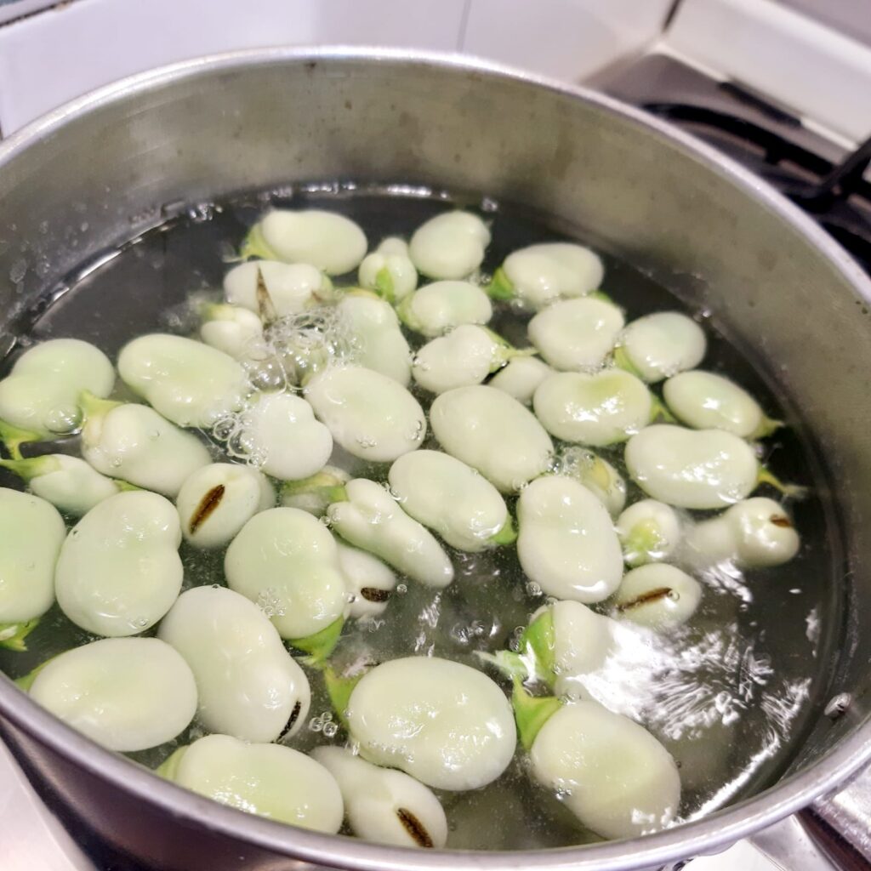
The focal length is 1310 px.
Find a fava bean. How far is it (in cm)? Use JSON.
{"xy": [259, 781], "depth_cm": 17.6}
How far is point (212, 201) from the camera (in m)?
0.259
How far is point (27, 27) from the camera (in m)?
0.214
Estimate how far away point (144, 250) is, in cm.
25.1
